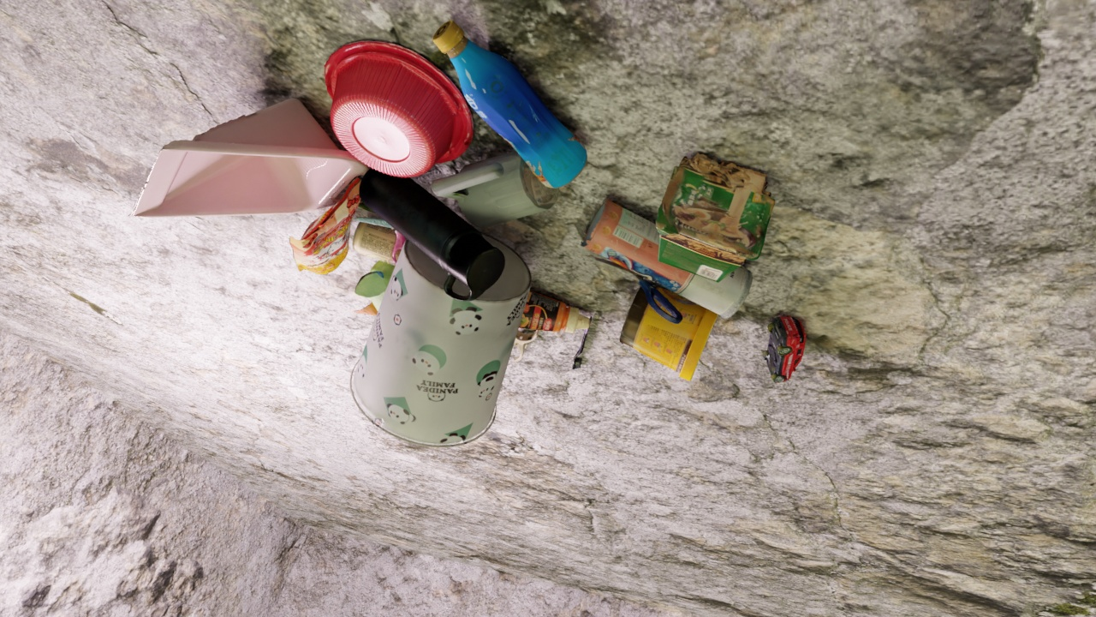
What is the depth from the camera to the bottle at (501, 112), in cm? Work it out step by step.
Edge pixels: (439, 27), (574, 178)
Physical size across the view ≈ 22.3 cm
Size in pixels = √((574 - 439)² + (178 - 27)²) = 203 px
Focal length ≈ 790 px
Distance from the camera = focal length · physical size / size in pixels = 790 · 22.3 / 203 = 86.8 cm
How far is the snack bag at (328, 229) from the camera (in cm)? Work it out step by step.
Edge pixels: (358, 177), (299, 269)
Physical size across the view ≈ 15.8 cm
Size in pixels = √((358 - 299)² + (269 - 177)²) = 109 px
Distance from the camera = focal length · physical size / size in pixels = 790 · 15.8 / 109 = 114.5 cm
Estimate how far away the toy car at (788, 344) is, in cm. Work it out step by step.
Edge pixels: (788, 315), (779, 382)
Physical size across the view ≈ 9.6 cm
Size in pixels = √((788 - 779)² + (382 - 315)²) = 68 px
Distance from the camera = focal length · physical size / size in pixels = 790 · 9.6 / 68 = 111.5 cm
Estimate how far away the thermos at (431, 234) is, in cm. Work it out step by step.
Edge pixels: (371, 169), (490, 287)
Physical size across the view ≈ 21.6 cm
Size in pixels = √((490 - 371)² + (287 - 169)²) = 168 px
Distance from the camera = focal length · physical size / size in pixels = 790 · 21.6 / 168 = 101.6 cm
